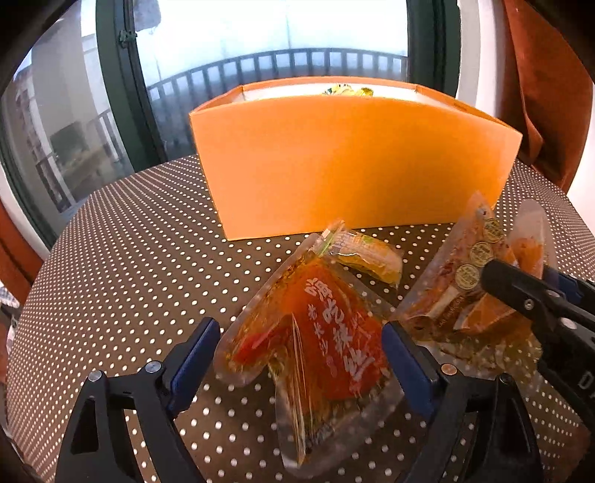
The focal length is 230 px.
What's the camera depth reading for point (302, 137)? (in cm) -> Looks like 11.7 cm.
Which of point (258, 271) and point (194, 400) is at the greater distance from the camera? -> The farther one is point (258, 271).
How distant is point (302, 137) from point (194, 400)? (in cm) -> That's roughly 17.1 cm.
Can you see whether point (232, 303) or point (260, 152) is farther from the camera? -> Point (232, 303) lies farther out.
